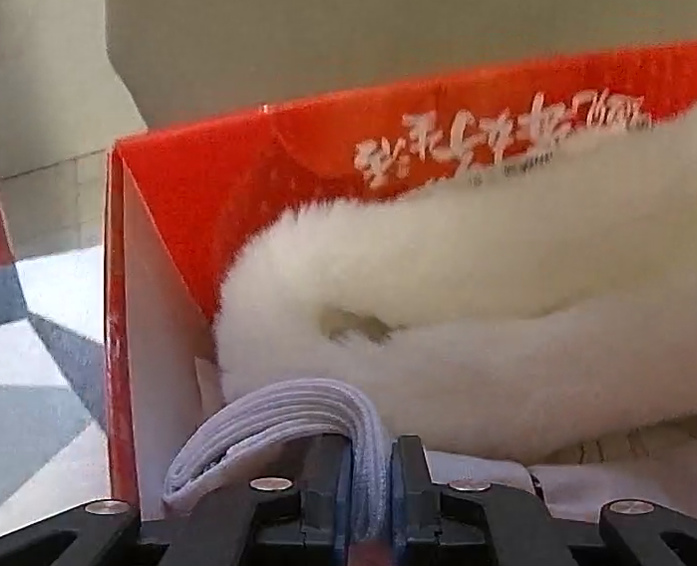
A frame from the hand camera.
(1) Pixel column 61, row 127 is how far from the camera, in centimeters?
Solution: Estimated at 152.1 cm.
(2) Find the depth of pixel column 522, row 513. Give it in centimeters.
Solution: Pixel column 522, row 513 sits about 9.5 cm away.
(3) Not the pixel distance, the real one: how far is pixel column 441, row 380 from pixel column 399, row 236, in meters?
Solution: Somewhere around 0.047 m.
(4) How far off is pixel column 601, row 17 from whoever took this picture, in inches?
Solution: Close to 14.7 in.
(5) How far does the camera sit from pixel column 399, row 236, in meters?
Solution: Looks like 0.226 m.
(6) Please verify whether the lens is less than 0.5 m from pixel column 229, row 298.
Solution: Yes.
